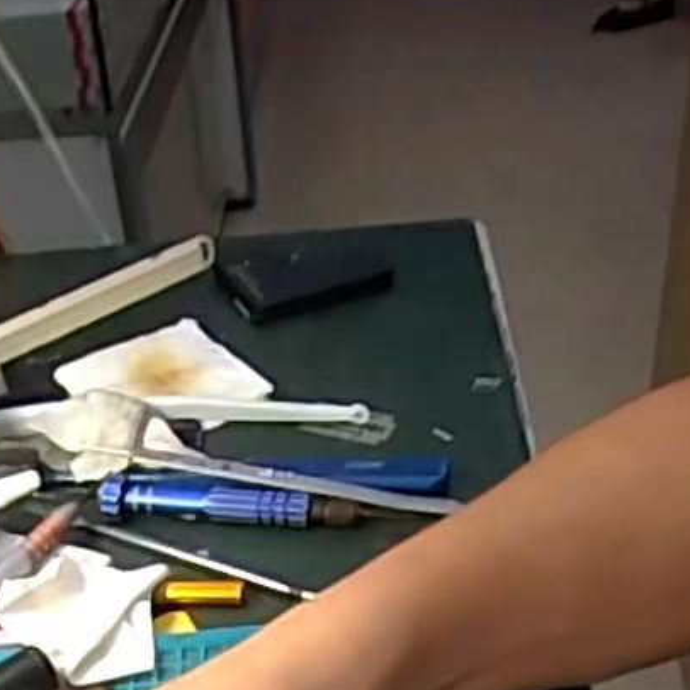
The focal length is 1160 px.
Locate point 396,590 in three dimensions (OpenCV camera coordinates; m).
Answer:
(0.014, 0.065, 0.303)

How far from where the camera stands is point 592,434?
37.6cm

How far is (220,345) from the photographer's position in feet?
1.83

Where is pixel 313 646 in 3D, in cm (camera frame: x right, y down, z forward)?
(-0.8, 7.7, 28.8)

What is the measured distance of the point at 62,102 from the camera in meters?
1.24

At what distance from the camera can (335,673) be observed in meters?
0.28

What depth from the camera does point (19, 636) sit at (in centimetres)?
38.9

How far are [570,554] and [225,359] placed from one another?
24.8 cm

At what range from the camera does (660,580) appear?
353mm

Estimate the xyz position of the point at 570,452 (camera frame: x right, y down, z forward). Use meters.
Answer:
(0.071, 0.035, 0.370)

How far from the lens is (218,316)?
57.9 cm

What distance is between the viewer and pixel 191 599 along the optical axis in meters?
0.41

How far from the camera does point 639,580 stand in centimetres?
34.9

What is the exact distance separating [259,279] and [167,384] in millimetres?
91
